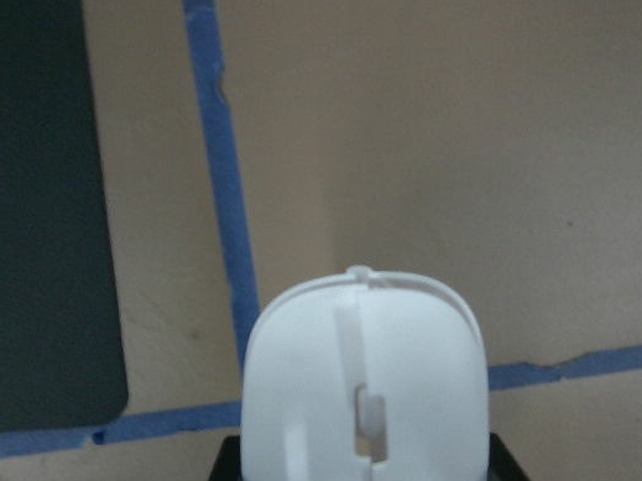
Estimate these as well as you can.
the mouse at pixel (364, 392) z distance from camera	13.4 centimetres
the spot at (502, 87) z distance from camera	19.9 centimetres
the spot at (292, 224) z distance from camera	20.0 centimetres
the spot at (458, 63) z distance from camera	19.7 centimetres
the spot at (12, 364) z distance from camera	19.6 centimetres
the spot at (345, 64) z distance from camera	19.3 centimetres
